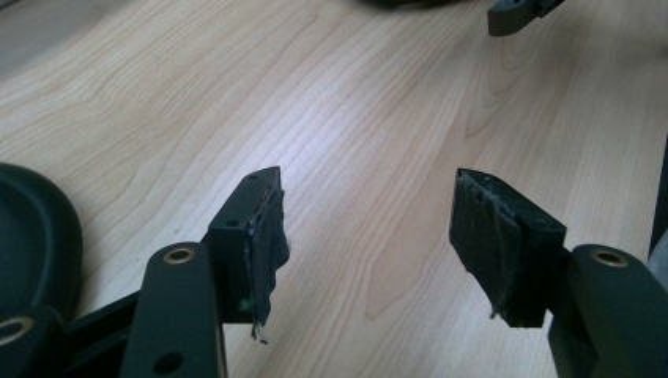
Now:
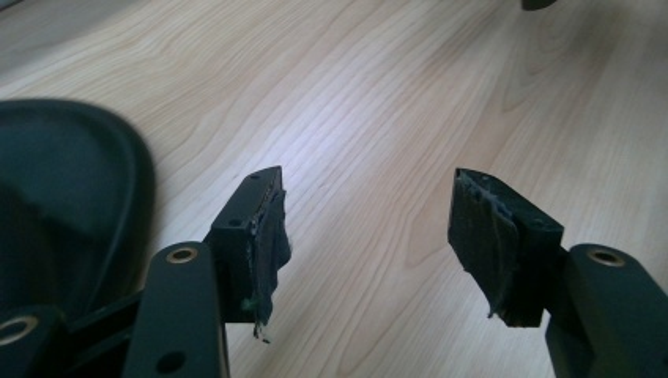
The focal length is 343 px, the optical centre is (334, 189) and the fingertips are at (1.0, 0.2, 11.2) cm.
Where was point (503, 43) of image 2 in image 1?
[465, 62]
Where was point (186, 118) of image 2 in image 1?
[123, 168]
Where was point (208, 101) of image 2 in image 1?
[147, 147]
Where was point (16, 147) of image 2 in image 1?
out of view
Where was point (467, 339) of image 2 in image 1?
out of view
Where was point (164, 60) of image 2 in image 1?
[97, 104]
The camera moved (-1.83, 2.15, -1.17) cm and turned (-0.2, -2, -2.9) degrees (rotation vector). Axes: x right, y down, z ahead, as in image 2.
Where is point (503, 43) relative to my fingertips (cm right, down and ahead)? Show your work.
Same point in image 1: (465, 62)
Lens distortion: small
Without the rotation = (465, 62) rotated by (0.2, 2, 2.9) degrees = (486, 66)
Parallax in y = 66 - 43 = 23 px
Pixels from centre = 66 - 189 = -123 px
Depth = (focal length * move down - pixels from centre * move ahead) / parallax = (343 * 2.15 - (-123) * (-1.17)) / 23 = (737.45 - 143.91) / 23 = 593.54 / 23 = 25.8 cm
Right of the camera = (x - centre x) * depth / focal length = (503 - 334) * 25.8 / 343 = 12.7 cm
Down from the camera = (y - centre y) * depth / focal length = (43 - 189) * 25.8 / 343 = -11.0 cm
From the fingertips = (right, down, depth) - fingertips = (12.7, -11.0, 25.8) - (1.0, 0.2, 11.2) = (11.7, -11.2, 14.6) cm
If I closed now, would that point be between the fingertips? no
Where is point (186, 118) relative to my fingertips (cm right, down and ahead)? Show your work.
Same point in image 1: (123, 168)
Lens distortion: small
Without the rotation = (123, 168) rotated by (0.2, 2, 2.9) degrees = (140, 157)
Parallax in x = 140 - 186 = -46 px
Pixels from centre = 140 - 334 = -194 px
Depth = (focal length * move right - pixels from centre * move ahead) / parallax = (343 * (-1.83) - (-194) * (-1.17)) / (-46) = (-627.69 - 226.98) / (-46) = -854.67 / (-46) = 18.6 cm
Right of the camera = (x - centre x) * depth / focal length = (186 - 334) * 18.6 / 343 = -8.0 cm
Down from the camera = (y - centre y) * depth / focal length = (118 - 189) * 18.6 / 343 = -3.9 cm
From the fingertips = (right, down, depth) - fingertips = (-8.0, -3.9, 18.6) - (1.0, 0.2, 11.2) = (-9.0, -4.1, 7.4) cm
If I closed now, would that point be between the fingertips? no
